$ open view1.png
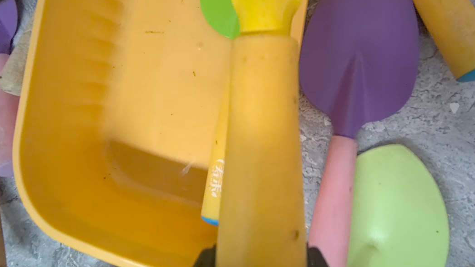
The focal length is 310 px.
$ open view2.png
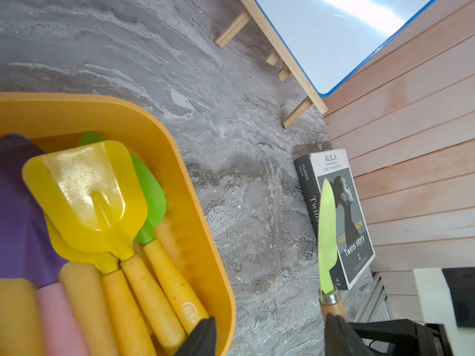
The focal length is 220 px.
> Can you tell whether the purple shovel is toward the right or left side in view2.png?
left
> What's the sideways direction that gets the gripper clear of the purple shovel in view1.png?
left
